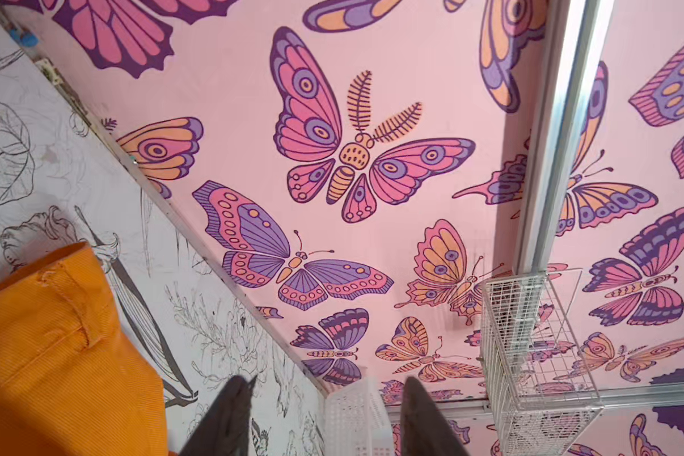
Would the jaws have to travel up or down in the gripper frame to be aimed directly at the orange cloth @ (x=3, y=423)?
Go down.
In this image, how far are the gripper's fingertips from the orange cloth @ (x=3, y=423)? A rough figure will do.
0.21 m, roughly.
